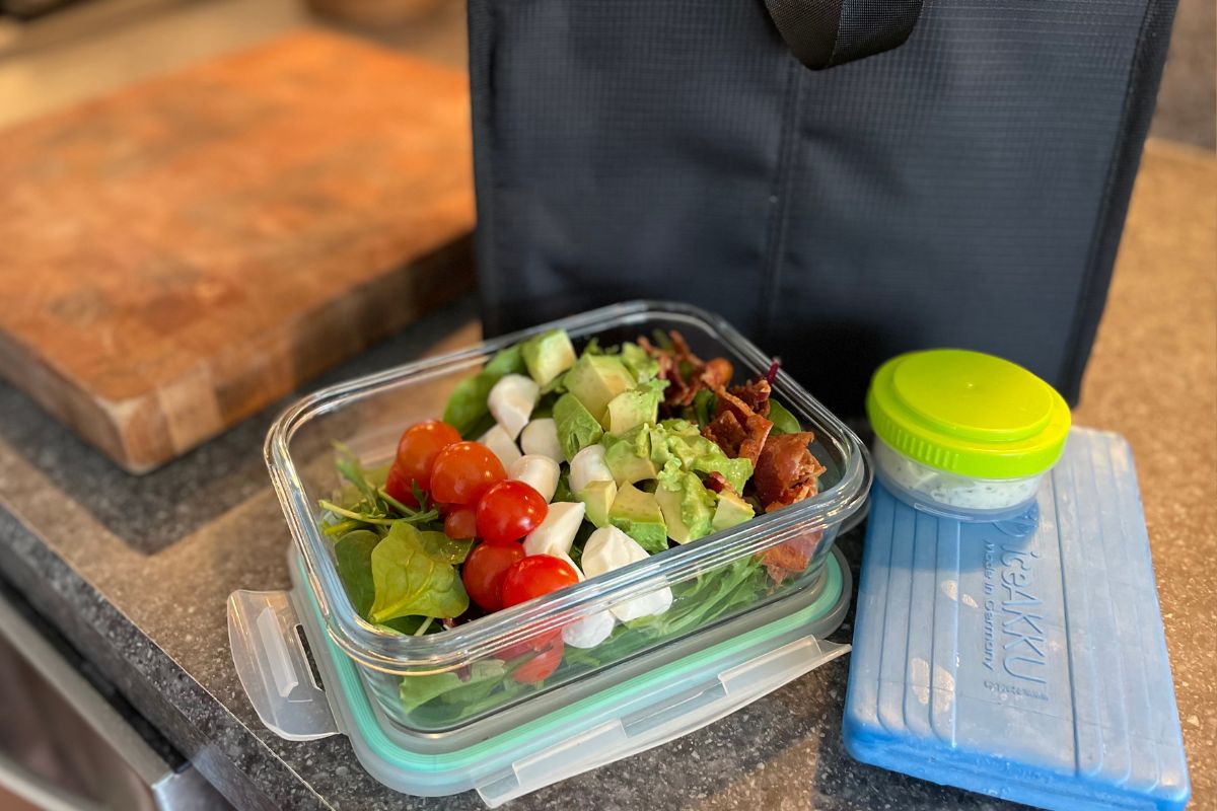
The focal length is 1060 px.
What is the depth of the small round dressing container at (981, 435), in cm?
62.5
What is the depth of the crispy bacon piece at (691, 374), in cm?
65.8
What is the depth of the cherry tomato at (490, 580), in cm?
52.7
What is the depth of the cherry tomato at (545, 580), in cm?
50.9
